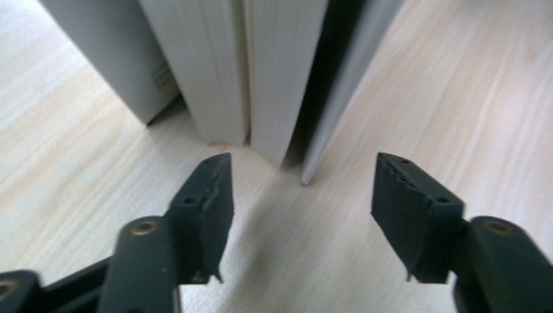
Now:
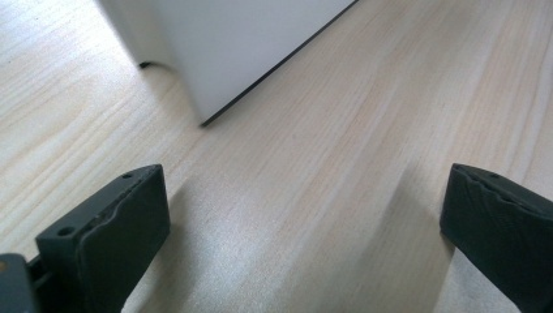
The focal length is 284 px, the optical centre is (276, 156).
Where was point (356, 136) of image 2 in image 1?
[333, 161]
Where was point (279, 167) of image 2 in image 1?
[274, 186]
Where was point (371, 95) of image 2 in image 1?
[347, 127]
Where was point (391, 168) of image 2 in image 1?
[358, 188]
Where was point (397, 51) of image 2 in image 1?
[371, 87]
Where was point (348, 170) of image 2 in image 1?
[326, 188]
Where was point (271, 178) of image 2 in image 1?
[268, 194]
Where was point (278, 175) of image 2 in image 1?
[273, 192]
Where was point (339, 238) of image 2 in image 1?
[316, 240]
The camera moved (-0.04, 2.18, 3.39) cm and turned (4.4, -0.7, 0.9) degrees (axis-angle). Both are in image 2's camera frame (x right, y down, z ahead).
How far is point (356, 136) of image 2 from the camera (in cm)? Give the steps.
Match in image 1: (333, 161)
Lens distortion: small
Corrected for the turn = (333, 161) rotated by (-4.4, 0.7, -0.9) degrees = (337, 182)
Parallax in y = 182 - 136 = 46 px
Pixels from centre = 182 - 156 = 26 px
Depth = (focal length · move down - pixels from centre · move ahead) / parallax = (284 · 2.18 - 26 · 3.39) / 46 = (619.12 - 88.14) / 46 = 530.98 / 46 = 11.5 cm
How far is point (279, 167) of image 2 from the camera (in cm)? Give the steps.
Match in image 1: (274, 186)
Lens distortion: small
Corrected for the turn = (274, 186) rotated by (-4.4, 0.7, -0.9) degrees = (278, 208)
Parallax in y = 208 - 167 = 41 px
Pixels from centre = 208 - 156 = 52 px
Depth = (focal length · move down - pixels from centre · move ahead) / parallax = (284 · 2.18 - 52 · 3.39) / 41 = (619.12 - 176.28) / 41 = 442.84 / 41 = 10.8 cm
